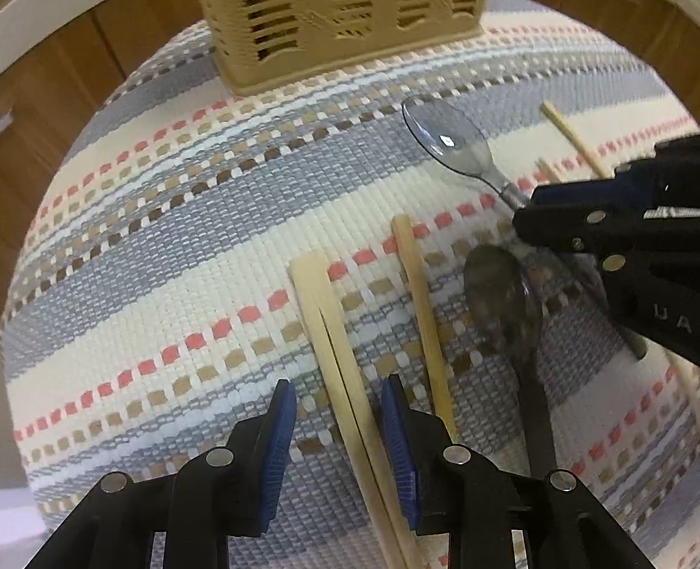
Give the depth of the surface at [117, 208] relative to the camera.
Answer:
approximately 15.7 cm
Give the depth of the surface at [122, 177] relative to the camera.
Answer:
approximately 16.3 cm
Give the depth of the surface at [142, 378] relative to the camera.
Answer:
approximately 12.9 cm
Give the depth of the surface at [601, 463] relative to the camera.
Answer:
approximately 11.4 cm
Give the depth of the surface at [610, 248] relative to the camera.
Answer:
approximately 8.8 cm
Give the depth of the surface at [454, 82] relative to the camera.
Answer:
approximately 18.2 cm
